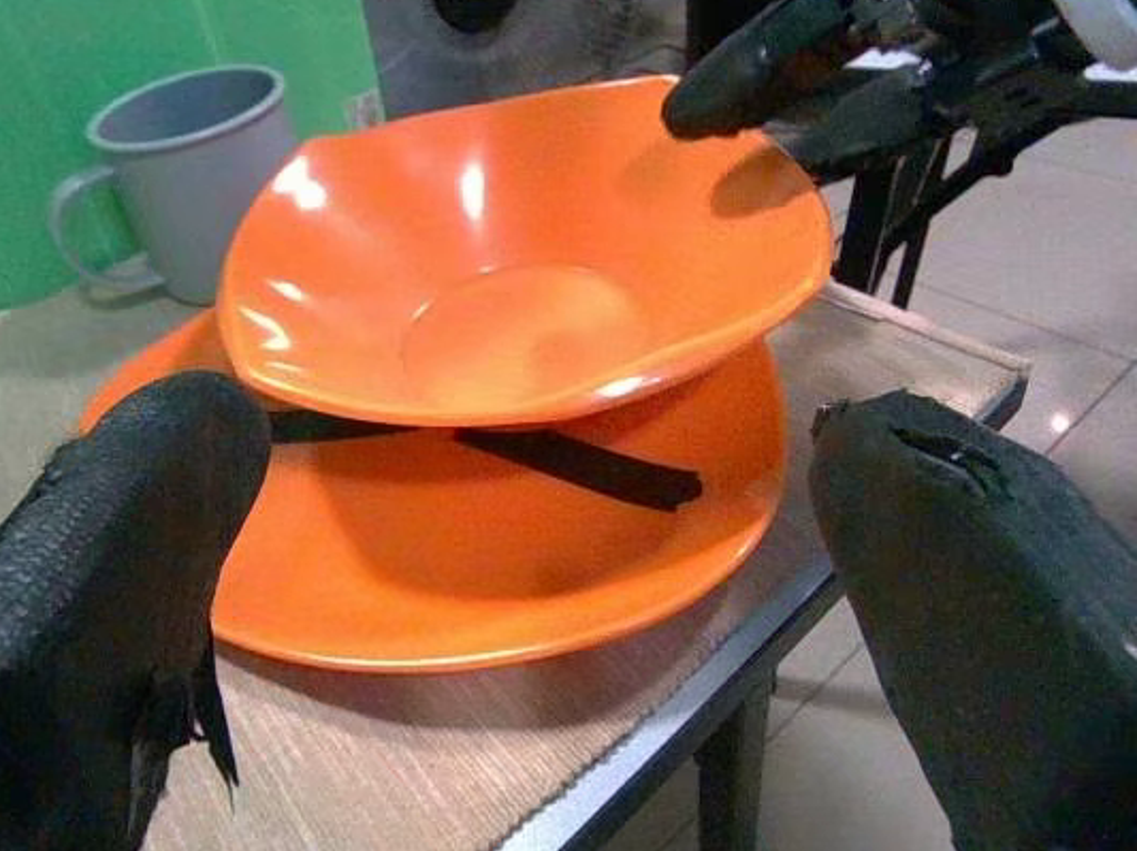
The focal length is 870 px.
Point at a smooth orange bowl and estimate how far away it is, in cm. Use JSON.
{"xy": [523, 259], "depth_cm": 33.7}
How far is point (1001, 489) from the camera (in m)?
0.073
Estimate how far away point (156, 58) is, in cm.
39.5
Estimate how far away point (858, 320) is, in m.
0.302
